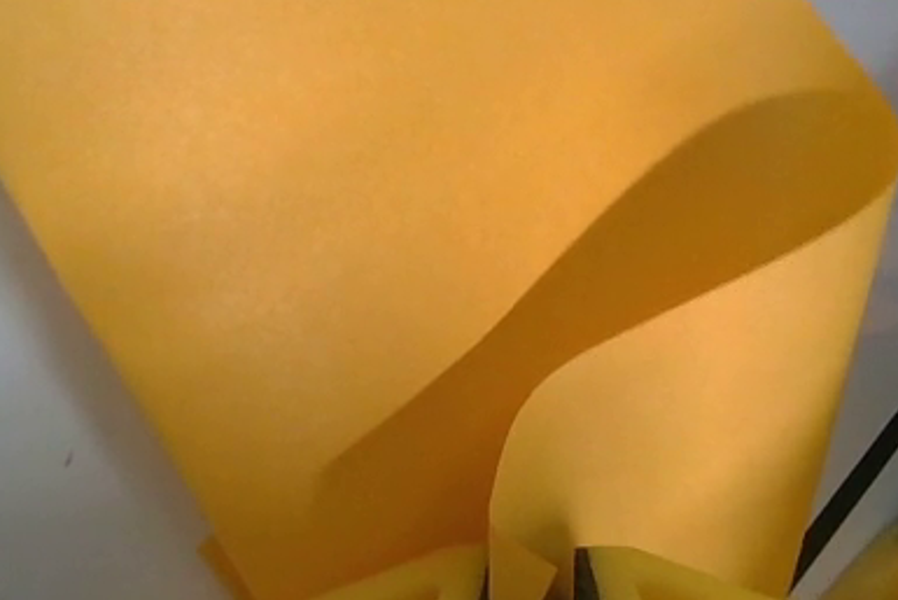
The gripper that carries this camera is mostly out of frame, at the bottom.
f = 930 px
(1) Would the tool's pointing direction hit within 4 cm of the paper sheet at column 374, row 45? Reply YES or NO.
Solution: NO
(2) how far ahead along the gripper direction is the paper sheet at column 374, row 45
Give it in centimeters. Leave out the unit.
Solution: 2.4
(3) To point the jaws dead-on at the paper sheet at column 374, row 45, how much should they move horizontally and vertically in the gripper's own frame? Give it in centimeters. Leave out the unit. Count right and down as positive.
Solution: -1.7, -4.9
